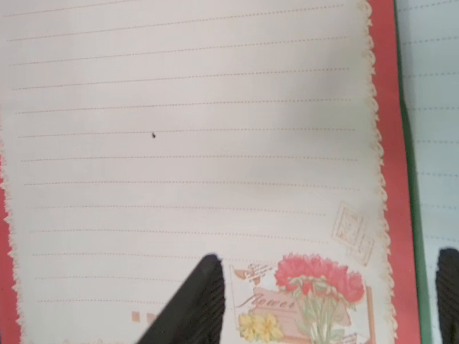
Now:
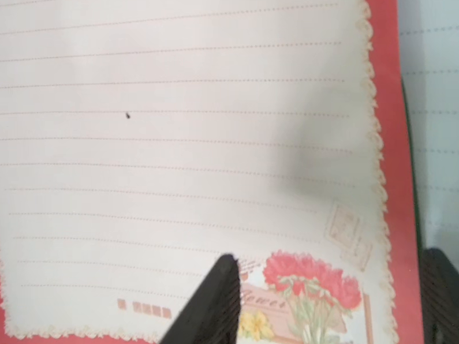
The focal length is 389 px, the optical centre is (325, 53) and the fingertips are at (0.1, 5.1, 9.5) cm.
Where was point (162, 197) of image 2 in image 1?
[181, 209]
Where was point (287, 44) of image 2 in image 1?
[302, 70]
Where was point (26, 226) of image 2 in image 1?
[46, 243]
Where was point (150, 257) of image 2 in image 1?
[165, 268]
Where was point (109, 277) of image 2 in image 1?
[125, 290]
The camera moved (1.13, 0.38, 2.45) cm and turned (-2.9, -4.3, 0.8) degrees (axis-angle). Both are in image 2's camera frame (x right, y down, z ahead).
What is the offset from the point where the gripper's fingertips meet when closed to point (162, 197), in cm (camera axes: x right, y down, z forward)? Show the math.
Match in image 1: (181, 209)
Lens distortion: small
Corrected for the turn = (181, 209) rotated by (2.9, 4.3, -0.8) degrees = (218, 185)
Parallax in x = 218 - 162 = 56 px
Pixels from centre = 218 - 325 = -107 px
Depth = (focal length * move right - pixels from centre * move ahead) / parallax = (389 * 1.13 - (-107) * 2.45) / 56 = (439.57 - (-262.15)) / 56 = 701.72 / 56 = 12.5 cm
Right of the camera ~ -5.3 cm
Down from the camera ~ 4.3 cm
Offset = (right, down, depth) - fingertips = (-5.3, 4.3, 12.5) - (0.1, 5.1, 9.5) = (-5.4, -0.8, 3.0) cm
If I closed now, would that point be between the fingertips? no
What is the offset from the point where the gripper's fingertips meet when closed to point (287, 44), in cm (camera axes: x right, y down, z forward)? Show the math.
Match in image 1: (302, 70)
Lens distortion: small
Corrected for the turn = (302, 70) rotated by (2.9, 4.3, -0.8) degrees = (331, 50)
Parallax in x = 331 - 287 = 44 px
Pixels from centre = 331 - 325 = 6 px
Depth = (focal length * move right - pixels from centre * move ahead) / parallax = (389 * 1.13 - 6 * 2.45) / 44 = (439.57 - 14.7) / 44 = 424.87 / 44 = 9.7 cm
Right of the camera = (x - centre x) * depth / focal length = (287 - 325) * 9.7 / 389 = -0.9 cm
Down from the camera = (y - centre y) * depth / focal length = (44 - 53) * 9.7 / 389 = -0.2 cm
Offset = (right, down, depth) - fingertips = (-0.9, -0.2, 9.7) - (0.1, 5.1, 9.5) = (-1.0, -5.3, 0.2) cm
If I closed now, would that point be between the fingertips? no
